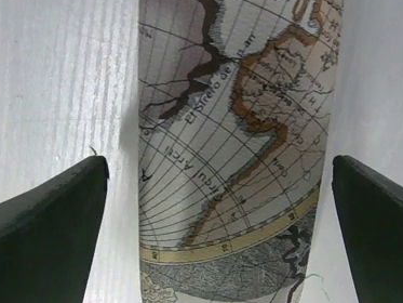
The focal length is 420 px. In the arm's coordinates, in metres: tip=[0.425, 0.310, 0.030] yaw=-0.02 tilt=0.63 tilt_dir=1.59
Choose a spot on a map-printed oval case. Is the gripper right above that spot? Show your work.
Map-printed oval case: pixel (236, 104)
Spot straight below the gripper: (219, 163)
Offset right in the image ≈ 0.004 m
Offset up in the image ≈ 0.026 m
Image right, in the arm's axes = (cos(yaw), sin(yaw)) = (cos(-0.02), sin(-0.02)) = (1.000, -0.020)
Image up, in the arm's axes = (-sin(yaw), cos(yaw)) = (0.020, 1.000)
Move = offset right × image right + offset up × image up = 0.004 × (1.000, -0.020) + 0.026 × (0.020, 1.000) = (0.005, 0.026) m
Target = tip + move = (0.425, 0.310) + (0.005, 0.026) = (0.430, 0.336) m
Length of the move = √(0.005² + 0.026²) = 0.026 m
Lined up (within 0.02 m)? 0.026 ≥ 0.02, so no
